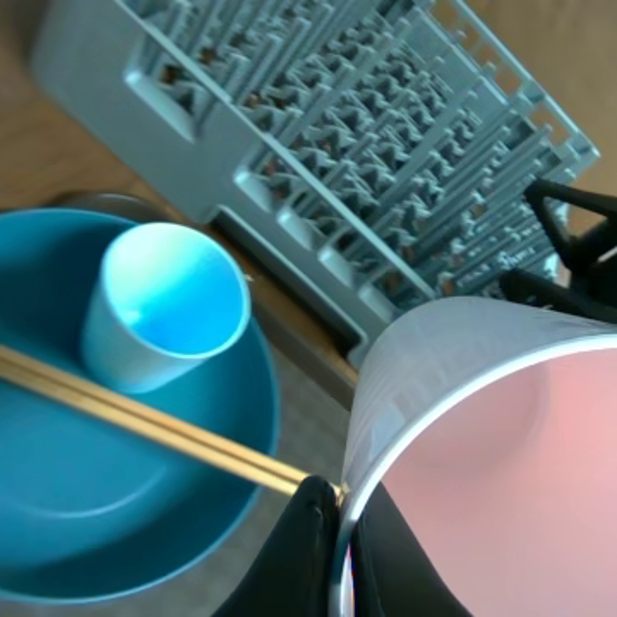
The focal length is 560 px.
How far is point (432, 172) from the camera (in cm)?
61.3
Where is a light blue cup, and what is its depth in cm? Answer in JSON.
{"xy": [168, 311], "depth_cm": 33.0}
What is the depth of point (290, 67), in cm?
54.7
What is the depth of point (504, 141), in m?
0.654
